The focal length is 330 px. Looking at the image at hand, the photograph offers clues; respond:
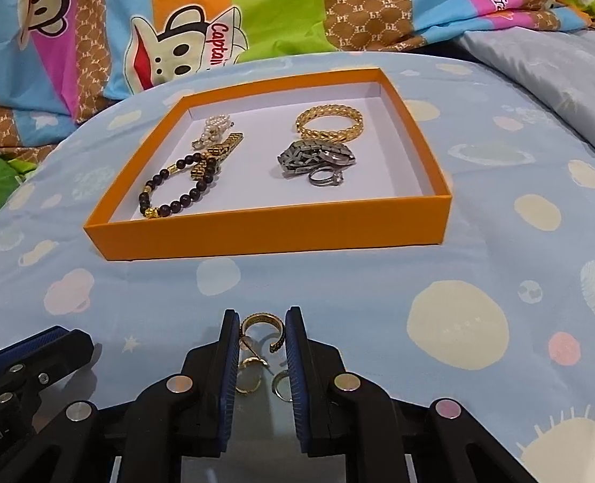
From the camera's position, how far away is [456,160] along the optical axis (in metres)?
0.214

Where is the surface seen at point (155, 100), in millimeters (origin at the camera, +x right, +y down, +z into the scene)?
(-198, -203, 411)

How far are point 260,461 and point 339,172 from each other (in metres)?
0.170

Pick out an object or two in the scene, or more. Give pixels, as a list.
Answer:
- gold open ring (264, 329)

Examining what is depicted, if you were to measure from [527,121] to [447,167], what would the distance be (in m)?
0.140

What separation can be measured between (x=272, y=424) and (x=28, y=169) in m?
0.654

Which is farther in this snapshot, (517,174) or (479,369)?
(517,174)

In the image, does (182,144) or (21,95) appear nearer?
(182,144)

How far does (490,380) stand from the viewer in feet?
0.362

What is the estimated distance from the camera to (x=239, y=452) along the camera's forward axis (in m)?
0.107

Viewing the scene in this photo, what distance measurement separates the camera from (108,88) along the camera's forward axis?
0.468 meters

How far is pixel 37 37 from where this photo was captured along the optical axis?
0.417 metres

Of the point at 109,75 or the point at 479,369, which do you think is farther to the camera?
the point at 109,75

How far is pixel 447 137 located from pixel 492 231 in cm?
10.5

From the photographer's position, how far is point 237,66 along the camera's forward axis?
431 millimetres

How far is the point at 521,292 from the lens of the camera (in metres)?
0.134

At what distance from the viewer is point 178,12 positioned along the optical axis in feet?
1.372

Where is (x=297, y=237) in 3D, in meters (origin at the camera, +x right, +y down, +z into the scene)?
(0.000, -0.002, 0.165)
